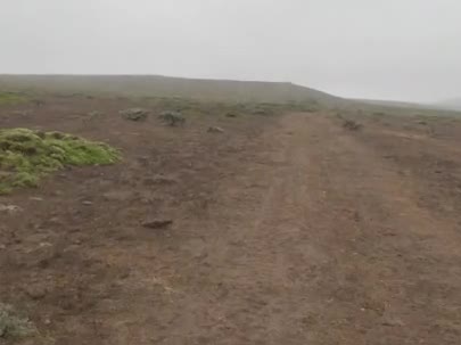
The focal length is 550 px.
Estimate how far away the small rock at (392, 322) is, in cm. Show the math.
Endpoints: (381, 322), (404, 324)
Actual span: about 35.8 cm
Span in pixels = sqrt((404 - 381)^2 + (324 - 322)^2) = 23 px
Depth = focal length * actual span / span in pixels = 550 * 35.8 / 23 = 856.1 cm
